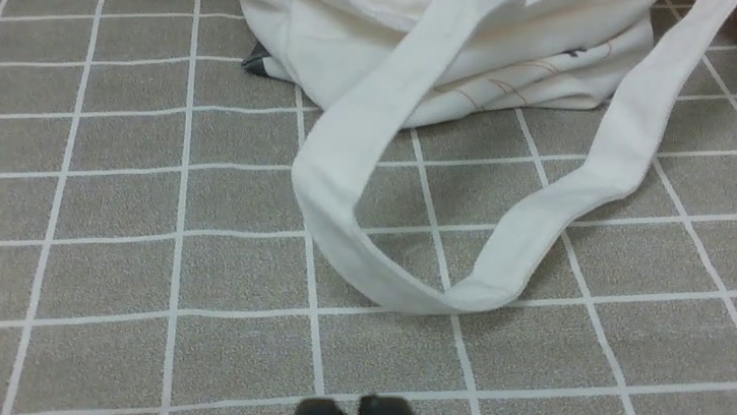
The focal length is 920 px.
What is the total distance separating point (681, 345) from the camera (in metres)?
0.305

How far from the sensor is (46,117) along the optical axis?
1.240ft

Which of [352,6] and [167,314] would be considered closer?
[167,314]

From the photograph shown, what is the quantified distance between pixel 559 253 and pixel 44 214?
189mm

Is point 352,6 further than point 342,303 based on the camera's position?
Yes

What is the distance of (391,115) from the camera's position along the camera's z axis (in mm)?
294

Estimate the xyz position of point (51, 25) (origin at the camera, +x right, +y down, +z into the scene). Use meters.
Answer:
(-0.149, -0.085, 0.429)

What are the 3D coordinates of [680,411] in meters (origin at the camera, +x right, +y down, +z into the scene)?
(0.096, 0.063, 0.284)

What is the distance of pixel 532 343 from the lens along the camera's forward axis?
0.302 metres

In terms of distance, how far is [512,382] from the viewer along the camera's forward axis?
0.288 m

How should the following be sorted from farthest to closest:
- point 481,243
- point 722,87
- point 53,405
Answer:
point 722,87 > point 481,243 > point 53,405

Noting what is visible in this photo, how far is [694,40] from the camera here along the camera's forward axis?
352mm

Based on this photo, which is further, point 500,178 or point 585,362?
point 500,178

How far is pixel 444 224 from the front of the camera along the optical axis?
0.343 meters

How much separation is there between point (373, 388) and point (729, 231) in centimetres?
15.3

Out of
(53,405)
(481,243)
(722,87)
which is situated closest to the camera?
(53,405)

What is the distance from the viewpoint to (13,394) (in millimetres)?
276

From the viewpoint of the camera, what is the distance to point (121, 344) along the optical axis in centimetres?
29.2

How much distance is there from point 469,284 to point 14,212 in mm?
168

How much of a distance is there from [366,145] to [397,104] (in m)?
0.020

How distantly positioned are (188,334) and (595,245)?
0.149m

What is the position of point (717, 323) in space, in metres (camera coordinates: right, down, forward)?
(0.117, 0.039, 0.313)

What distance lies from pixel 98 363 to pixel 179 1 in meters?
0.223
